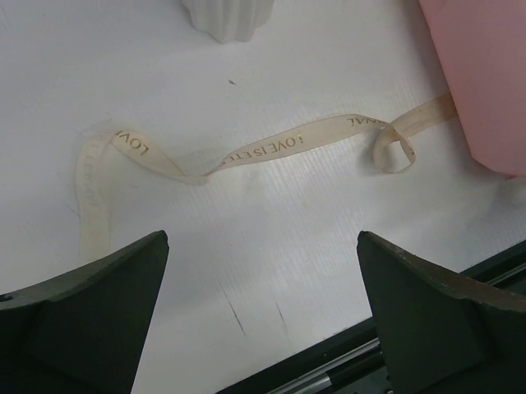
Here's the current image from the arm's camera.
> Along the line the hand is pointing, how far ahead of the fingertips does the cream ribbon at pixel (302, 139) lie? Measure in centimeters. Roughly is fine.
Roughly 16 cm.
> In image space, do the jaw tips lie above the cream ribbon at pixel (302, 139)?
No.
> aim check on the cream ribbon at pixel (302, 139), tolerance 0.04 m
No.
